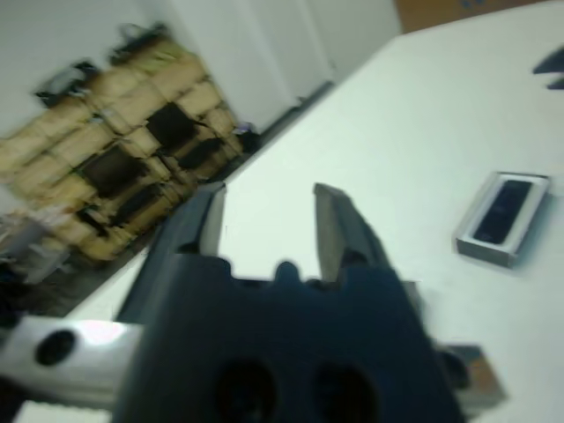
What is the depth value of pixel (255, 267)?
[1] 0.40m
[2] 0.12m
[3] 0.22m
[4] 0.73m
-> 1
7m: is pixel (114, 111) farther than that from the camera?
[1] No
[2] Yes
-> 1
Pixel (68, 31): more than 5m from the lens or not?
[1] Yes
[2] No
-> 2
Which is at a greater distance from the camera, pixel (251, 16) or pixel (446, 334)?
[1] pixel (251, 16)
[2] pixel (446, 334)
-> 1
Give the depth of pixel (15, 51) relative to the camera.
[1] 1.01m
[2] 1.55m
[3] 2.37m
-> 3
